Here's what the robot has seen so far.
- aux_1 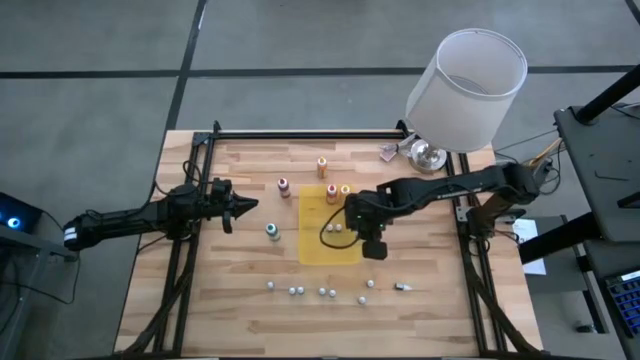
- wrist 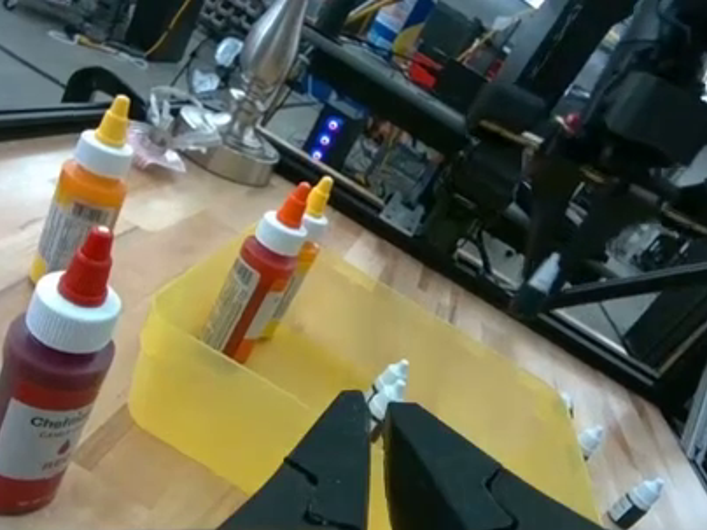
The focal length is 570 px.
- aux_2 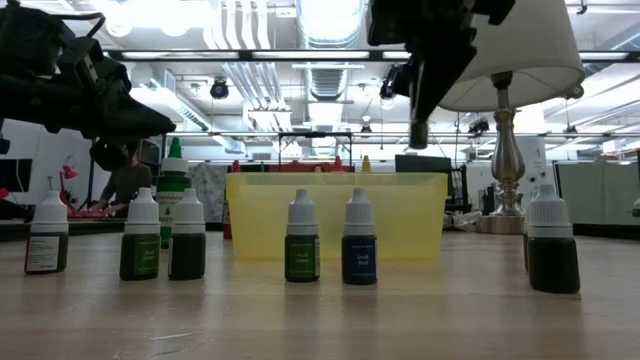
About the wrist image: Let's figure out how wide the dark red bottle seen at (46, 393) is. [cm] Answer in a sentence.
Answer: For the dark red bottle seen at (46, 393), the width is 3.4 centimetres.
